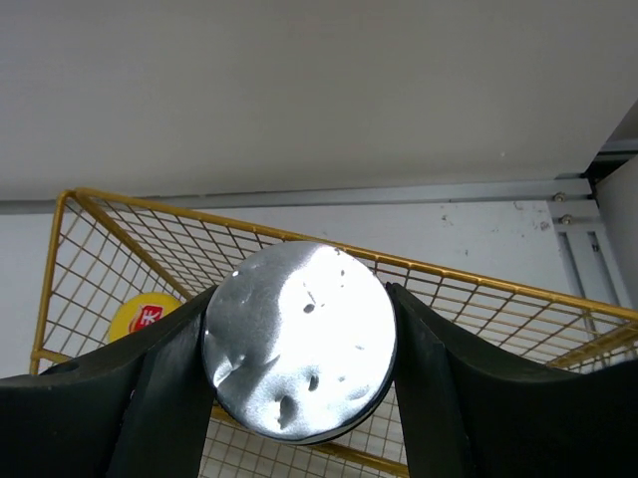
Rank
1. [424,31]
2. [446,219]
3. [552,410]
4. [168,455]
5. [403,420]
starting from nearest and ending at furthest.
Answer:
[552,410] < [168,455] < [403,420] < [424,31] < [446,219]

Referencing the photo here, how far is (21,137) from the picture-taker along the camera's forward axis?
414 millimetres

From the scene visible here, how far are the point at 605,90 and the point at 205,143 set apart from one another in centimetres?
38.4

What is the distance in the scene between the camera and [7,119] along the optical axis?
1.285 ft

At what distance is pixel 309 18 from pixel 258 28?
0.133 feet

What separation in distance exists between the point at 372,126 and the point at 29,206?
0.445 m

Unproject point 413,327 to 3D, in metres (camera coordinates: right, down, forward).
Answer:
(0.025, 0.023, 0.107)

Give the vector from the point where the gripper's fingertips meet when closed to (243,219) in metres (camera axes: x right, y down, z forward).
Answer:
(-0.084, -0.045, 0.305)

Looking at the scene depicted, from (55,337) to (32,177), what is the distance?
0.663 ft

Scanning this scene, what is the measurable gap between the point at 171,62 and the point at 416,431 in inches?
13.39

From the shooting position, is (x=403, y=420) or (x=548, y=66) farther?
(x=548, y=66)

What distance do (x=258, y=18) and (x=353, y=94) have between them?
10.4cm

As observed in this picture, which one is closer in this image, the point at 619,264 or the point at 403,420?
the point at 403,420

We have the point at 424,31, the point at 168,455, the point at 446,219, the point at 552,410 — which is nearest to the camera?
the point at 552,410

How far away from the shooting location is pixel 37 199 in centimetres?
50.7

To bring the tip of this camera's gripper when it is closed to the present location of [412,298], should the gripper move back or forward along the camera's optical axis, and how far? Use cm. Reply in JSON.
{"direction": "back", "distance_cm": 2.3}

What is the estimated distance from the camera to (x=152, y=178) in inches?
18.50

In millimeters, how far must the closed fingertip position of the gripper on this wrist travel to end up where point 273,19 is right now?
242

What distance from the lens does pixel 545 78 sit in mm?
337

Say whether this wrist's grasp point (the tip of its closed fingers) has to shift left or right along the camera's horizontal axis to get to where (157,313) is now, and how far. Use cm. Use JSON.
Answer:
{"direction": "left", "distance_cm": 6.1}

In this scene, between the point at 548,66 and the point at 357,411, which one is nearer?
the point at 357,411

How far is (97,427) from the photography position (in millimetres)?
63

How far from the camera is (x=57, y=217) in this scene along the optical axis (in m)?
0.183

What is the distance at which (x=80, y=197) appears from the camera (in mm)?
185

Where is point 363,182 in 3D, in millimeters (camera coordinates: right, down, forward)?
(50, -70, 469)

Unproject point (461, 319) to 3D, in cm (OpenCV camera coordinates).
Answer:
(13.3, 7.4, 37.4)

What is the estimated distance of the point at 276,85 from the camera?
35.1 cm
